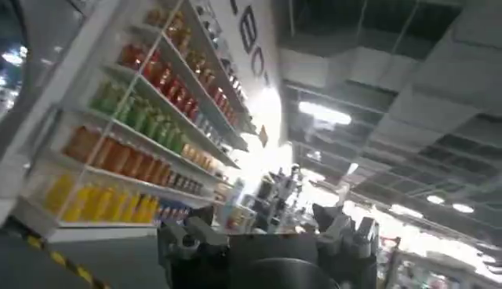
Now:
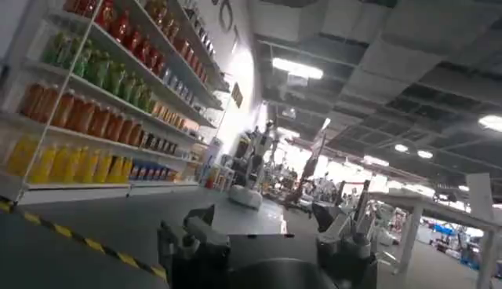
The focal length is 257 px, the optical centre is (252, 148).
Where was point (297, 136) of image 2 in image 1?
[322, 178]
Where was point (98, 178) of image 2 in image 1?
[124, 217]
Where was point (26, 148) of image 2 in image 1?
[64, 186]
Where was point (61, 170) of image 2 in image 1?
[92, 208]
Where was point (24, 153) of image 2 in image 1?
[62, 191]
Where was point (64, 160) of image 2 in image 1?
[96, 199]
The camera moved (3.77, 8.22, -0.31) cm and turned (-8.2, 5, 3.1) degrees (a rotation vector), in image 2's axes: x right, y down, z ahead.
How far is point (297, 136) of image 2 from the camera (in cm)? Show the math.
In image 1: (322, 178)
Lens distortion: small
Without the rotation = (322, 178) rotated by (8.2, -5, -3.1) degrees = (299, 138)
Shift in x = 299 − 297 = 2 px, too small to triangulate
Estimated depth ≈ 679.0 cm
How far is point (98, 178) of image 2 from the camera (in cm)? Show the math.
In image 1: (124, 217)
Lens distortion: small
Without the rotation = (124, 217) rotated by (8.2, -5, -3.1) degrees = (102, 189)
Shift in y = 189 − 178 = 11 px
Pixels from centre = 189 − 148 = 41 px
Depth = (focal length × move down − pixels from centre × move ahead) ÷ shift = (257 × 8.22 − 41 × (-0.31)) ÷ 11 = (2112.54 − (-12.71)) ÷ 11 = 2125.25 ÷ 11 = 193.2 cm
